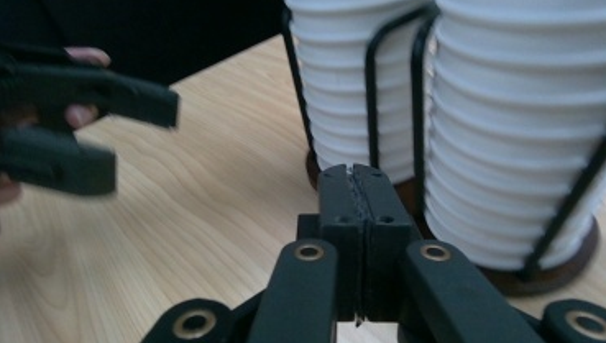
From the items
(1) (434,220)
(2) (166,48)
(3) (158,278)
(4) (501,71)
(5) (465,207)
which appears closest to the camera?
(4) (501,71)

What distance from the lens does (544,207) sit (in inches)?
5.95

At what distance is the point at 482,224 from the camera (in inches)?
6.80

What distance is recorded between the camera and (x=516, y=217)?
15.9 cm

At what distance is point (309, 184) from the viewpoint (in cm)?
28.7

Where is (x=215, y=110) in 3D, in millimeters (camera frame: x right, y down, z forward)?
(-99, -70, 414)

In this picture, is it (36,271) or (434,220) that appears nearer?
(434,220)

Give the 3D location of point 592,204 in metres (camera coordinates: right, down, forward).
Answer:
(0.133, 0.015, 0.157)

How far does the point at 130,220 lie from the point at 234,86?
0.223 meters

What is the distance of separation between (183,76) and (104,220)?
39.71 inches

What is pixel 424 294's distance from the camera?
0.200ft

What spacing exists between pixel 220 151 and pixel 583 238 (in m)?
0.288

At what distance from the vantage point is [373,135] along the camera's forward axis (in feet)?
0.702

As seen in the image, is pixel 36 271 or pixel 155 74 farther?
pixel 155 74

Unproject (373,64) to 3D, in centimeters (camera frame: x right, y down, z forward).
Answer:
(3.7, -5.6, 18.4)

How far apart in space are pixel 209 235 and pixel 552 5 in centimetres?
23.8

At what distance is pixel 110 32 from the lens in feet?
3.451

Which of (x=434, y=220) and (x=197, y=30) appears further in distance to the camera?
(x=197, y=30)

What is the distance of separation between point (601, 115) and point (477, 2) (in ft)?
0.195

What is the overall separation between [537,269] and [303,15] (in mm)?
184

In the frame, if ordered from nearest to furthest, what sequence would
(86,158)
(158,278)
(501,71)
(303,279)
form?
(303,279)
(501,71)
(86,158)
(158,278)

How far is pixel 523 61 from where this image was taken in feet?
0.387

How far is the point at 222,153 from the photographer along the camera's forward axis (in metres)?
0.344
